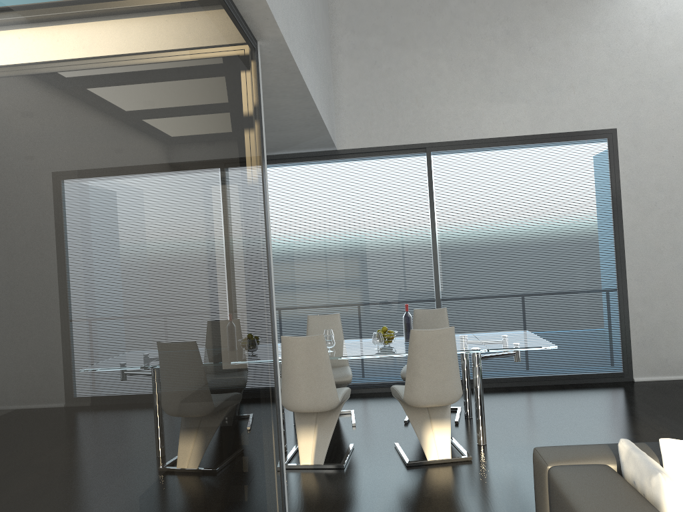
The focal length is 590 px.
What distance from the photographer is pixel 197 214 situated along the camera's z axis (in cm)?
204

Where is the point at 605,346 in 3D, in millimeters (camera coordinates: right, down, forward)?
(2822, 964, 6311)

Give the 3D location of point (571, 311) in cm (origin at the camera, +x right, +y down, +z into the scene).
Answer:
(246, 59, 634)

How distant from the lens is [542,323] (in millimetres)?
6365

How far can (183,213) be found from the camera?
1.90 m

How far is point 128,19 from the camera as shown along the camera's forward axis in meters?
1.57

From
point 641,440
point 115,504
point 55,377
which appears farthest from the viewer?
point 641,440

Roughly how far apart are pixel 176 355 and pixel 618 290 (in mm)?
5700

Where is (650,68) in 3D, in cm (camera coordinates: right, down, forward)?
(328, -200, 629)

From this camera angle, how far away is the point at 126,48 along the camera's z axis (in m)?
1.54

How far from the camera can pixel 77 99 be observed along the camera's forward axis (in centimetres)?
128

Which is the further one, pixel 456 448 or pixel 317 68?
pixel 317 68

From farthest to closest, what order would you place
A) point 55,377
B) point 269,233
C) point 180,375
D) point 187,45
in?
point 269,233 > point 187,45 > point 180,375 > point 55,377

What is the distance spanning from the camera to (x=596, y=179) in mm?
6326

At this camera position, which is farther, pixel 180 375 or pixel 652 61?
pixel 652 61

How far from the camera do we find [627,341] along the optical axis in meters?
6.29

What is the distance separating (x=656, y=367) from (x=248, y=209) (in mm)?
5315

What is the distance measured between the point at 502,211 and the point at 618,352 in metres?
1.93

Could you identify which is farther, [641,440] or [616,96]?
[616,96]

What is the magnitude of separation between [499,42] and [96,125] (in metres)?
5.90

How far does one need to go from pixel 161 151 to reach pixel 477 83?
5326 millimetres

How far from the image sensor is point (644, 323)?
6.28 m

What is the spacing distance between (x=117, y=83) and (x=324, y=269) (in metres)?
5.13
